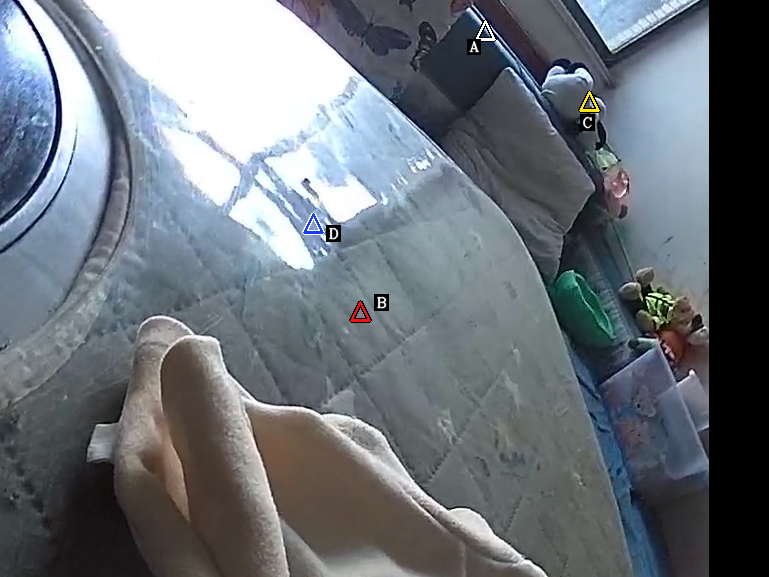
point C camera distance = 2315mm
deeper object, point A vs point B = point A
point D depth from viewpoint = 349mm
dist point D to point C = 2230mm
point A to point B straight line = 1884mm
